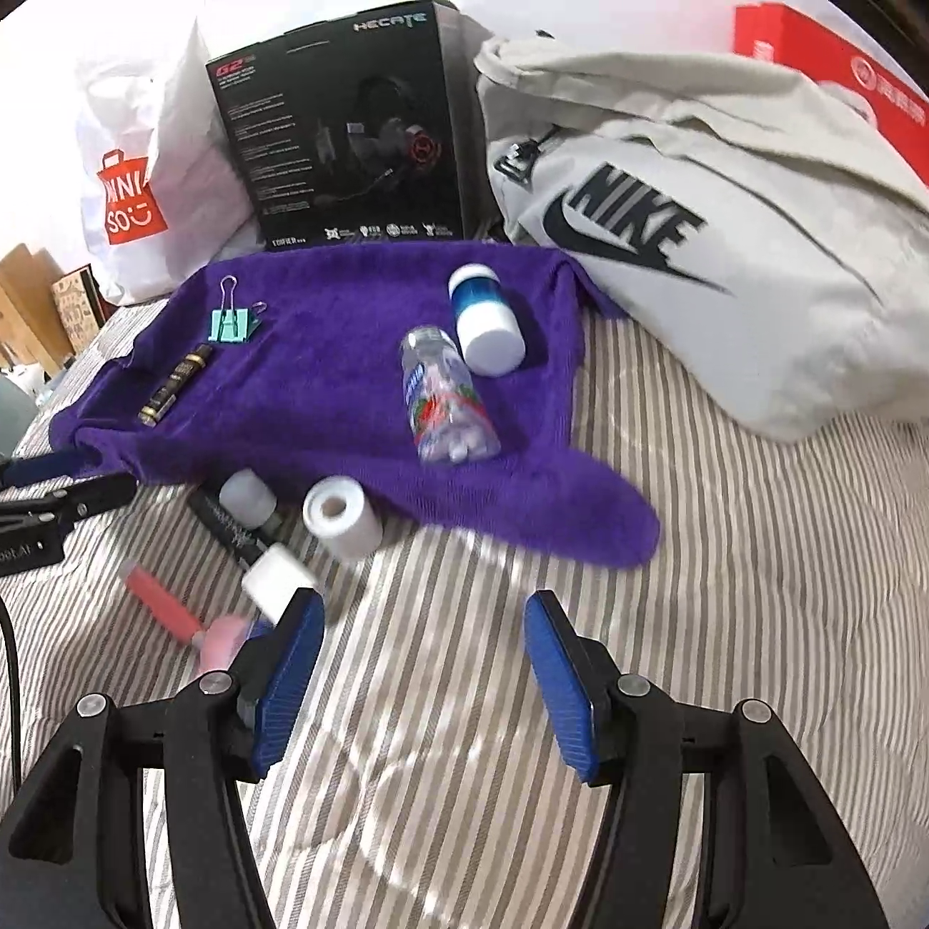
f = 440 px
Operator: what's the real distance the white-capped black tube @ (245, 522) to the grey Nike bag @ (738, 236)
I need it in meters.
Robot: 0.286 m.
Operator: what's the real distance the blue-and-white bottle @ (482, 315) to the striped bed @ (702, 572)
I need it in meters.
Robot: 0.178 m.
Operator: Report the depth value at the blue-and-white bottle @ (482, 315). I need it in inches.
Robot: 9.1 in.
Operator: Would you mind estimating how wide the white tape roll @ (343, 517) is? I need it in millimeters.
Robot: 28 mm.
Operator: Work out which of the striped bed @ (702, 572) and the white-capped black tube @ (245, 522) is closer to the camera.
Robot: The striped bed.
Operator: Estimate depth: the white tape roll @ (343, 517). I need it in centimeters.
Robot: 18.5 cm.
